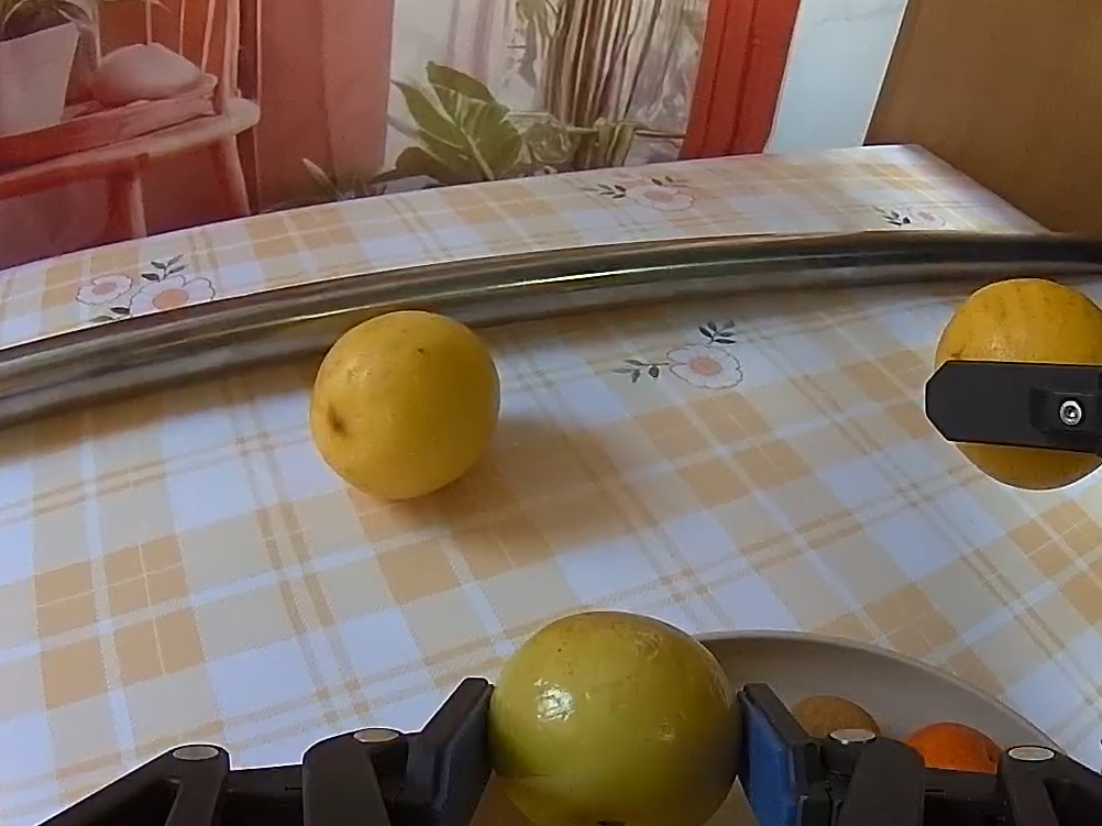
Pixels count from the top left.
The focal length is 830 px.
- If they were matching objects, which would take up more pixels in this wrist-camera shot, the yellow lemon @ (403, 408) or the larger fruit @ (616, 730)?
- the larger fruit
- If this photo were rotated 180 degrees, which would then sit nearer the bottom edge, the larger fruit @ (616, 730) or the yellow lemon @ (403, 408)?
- the yellow lemon
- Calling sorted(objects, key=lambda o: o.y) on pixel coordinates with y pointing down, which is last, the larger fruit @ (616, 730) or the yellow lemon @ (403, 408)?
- the larger fruit
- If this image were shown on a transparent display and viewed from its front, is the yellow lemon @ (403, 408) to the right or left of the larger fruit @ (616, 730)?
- left
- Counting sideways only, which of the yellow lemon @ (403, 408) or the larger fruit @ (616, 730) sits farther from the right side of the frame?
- the yellow lemon
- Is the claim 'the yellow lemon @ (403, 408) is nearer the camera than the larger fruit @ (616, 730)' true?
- no
